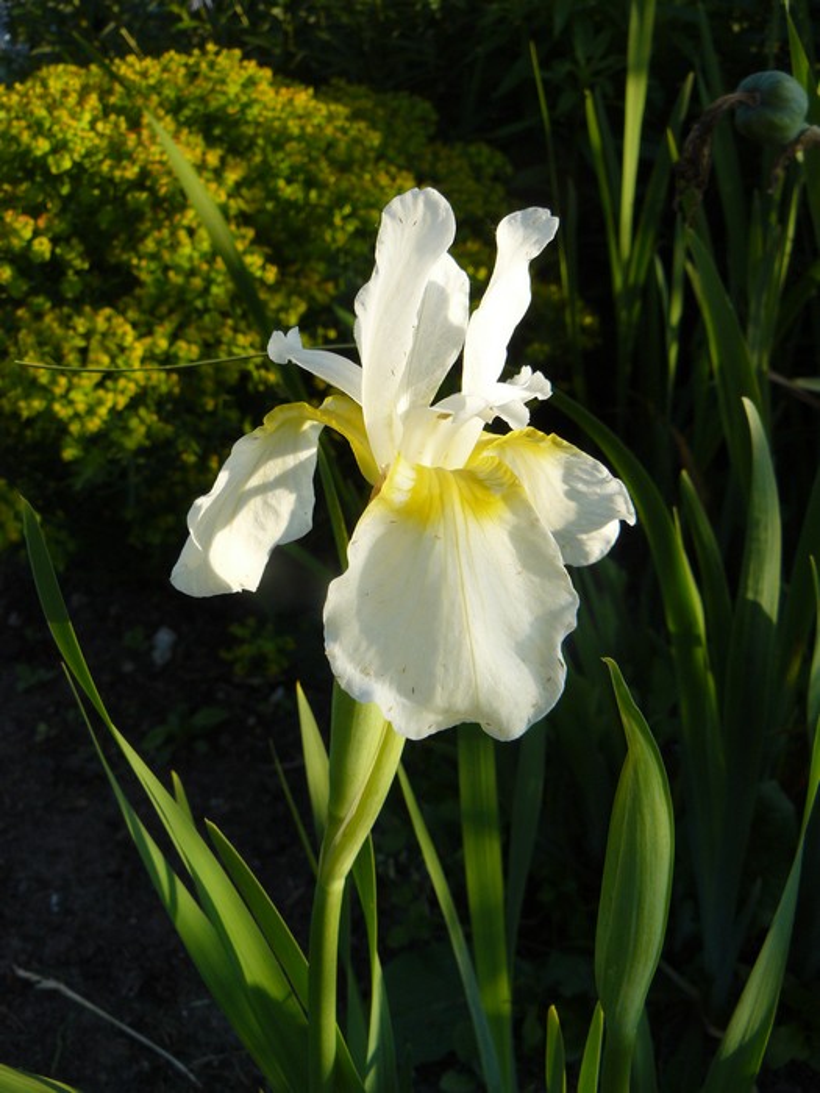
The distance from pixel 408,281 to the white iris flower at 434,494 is 4.4 centimeters.
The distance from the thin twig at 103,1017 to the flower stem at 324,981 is 22.3 centimeters.
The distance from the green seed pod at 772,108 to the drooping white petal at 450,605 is 22.2 centimeters.
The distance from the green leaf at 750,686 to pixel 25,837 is 29.6 centimeters.
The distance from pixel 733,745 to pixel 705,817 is 2.4 centimeters.
